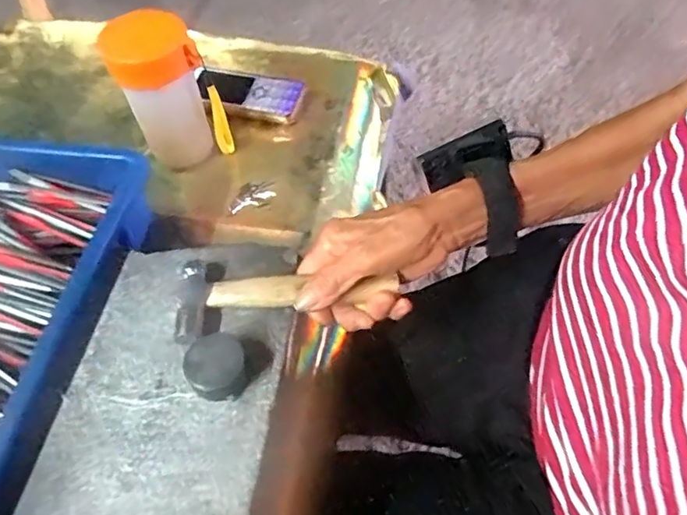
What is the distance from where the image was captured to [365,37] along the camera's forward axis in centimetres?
156.8

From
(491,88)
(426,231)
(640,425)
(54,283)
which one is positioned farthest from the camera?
(491,88)

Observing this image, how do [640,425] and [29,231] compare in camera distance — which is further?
[29,231]

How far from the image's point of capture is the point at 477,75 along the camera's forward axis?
1.445 m

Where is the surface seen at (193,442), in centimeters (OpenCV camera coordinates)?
(-9.1, 11.2, 34.3)

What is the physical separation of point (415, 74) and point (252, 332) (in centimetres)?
121.8

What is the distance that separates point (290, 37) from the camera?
5.162 ft

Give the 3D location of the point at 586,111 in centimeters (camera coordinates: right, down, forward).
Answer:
(58.8, -35.5, 135.5)

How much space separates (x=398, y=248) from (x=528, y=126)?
1115 mm

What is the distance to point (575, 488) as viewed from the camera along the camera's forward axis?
31.1 cm

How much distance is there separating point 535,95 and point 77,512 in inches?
52.73

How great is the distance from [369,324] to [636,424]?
17.5cm

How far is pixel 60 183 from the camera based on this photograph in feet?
1.579

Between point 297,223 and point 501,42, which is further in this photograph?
point 501,42

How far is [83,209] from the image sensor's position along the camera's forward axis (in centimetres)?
47.3

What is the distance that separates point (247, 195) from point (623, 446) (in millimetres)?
378

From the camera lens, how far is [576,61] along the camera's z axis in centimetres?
142.7

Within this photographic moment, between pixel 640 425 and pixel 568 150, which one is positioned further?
pixel 568 150

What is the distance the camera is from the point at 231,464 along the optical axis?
1.094 feet

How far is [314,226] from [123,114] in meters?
0.252

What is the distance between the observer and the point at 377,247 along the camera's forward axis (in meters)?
0.355

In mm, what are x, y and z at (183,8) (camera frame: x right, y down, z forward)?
(-504, -787, 1775)

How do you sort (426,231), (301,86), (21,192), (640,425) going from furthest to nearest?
(301,86) > (21,192) > (426,231) > (640,425)
